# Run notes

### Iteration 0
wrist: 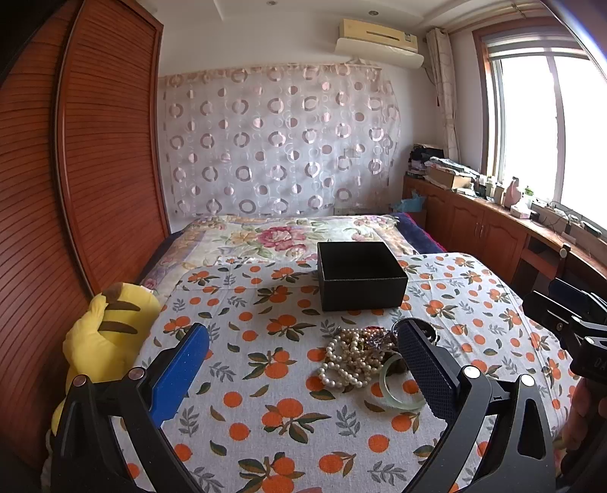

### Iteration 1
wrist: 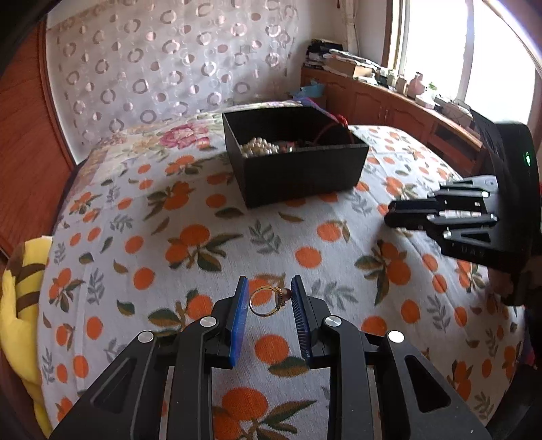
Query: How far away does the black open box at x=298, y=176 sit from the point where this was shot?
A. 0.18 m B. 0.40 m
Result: A
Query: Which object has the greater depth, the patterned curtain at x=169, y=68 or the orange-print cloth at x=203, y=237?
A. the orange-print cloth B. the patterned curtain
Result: B
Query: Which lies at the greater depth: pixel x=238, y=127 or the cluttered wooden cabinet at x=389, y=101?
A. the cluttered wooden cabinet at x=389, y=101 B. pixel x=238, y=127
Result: A
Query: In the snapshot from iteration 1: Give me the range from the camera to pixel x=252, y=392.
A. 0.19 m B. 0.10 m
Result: B
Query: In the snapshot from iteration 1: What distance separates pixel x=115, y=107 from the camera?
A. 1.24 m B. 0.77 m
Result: A
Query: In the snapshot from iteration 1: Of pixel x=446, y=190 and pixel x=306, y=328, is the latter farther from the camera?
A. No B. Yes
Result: A
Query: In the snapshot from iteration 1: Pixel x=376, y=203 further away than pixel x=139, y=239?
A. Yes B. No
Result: A
